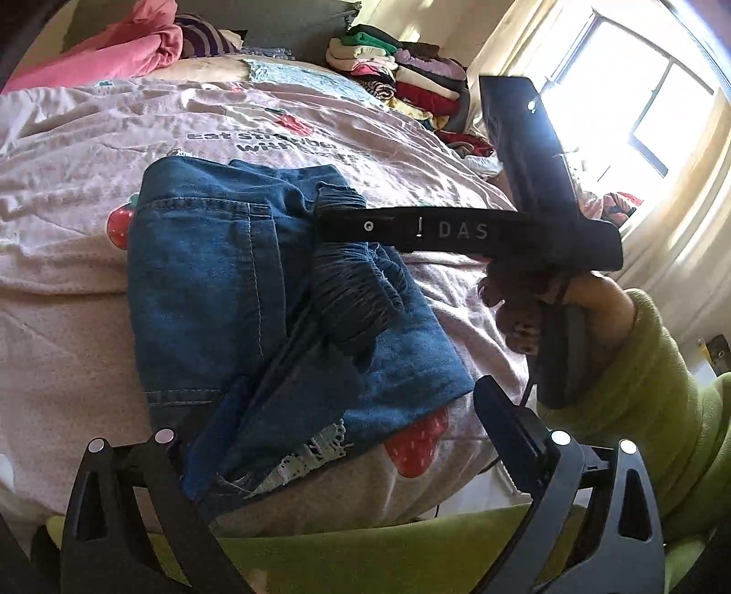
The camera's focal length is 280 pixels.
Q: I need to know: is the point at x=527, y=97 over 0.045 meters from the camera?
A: yes
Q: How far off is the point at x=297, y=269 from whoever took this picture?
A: roughly 0.126 meters
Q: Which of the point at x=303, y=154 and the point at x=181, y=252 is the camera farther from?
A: the point at x=303, y=154
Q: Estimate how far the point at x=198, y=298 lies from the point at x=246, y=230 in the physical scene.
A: roughly 0.042 meters
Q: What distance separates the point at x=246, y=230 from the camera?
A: roughly 0.126 meters
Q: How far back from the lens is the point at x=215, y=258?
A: roughly 0.113 meters
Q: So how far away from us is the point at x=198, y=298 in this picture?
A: roughly 0.102 meters
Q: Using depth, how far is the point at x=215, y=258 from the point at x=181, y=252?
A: roughly 0.017 meters
